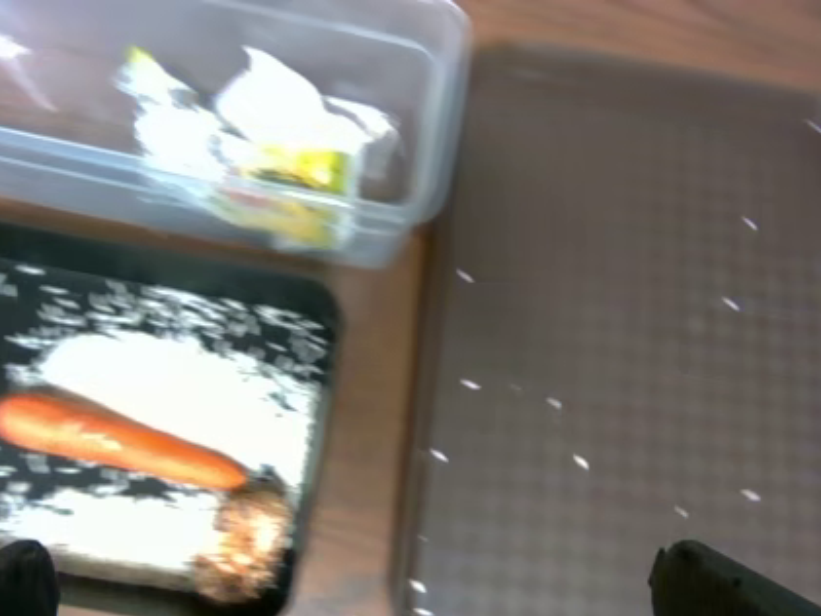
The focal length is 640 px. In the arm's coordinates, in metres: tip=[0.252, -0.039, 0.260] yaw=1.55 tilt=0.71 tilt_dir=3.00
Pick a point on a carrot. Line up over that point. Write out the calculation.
Carrot: at (49, 425)
Where the gripper would land: (307, 527)
Offset right in the picture ≈ -0.138 m
Offset up in the picture ≈ 0.050 m
Picture right, in the arm's axes = (cos(yaw), sin(yaw)) = (cos(1.55), sin(1.55)) = (0.021, 1.000)
Picture up, in the arm's axes = (-sin(yaw), cos(yaw)) = (-1.000, 0.021)
Move = offset right · picture right + offset up · picture up = -0.138 · (0.021, 1.000) + 0.050 · (-1.000, 0.021) = (-0.053, -0.137) m
Target = tip + move = (0.252, -0.039) + (-0.053, -0.137) = (0.199, -0.176) m
Length of the move = √((-0.053)² + (-0.137)²) = 0.147 m
Already lined up (within 0.02 m)? 0.147 ≥ 0.02, so no
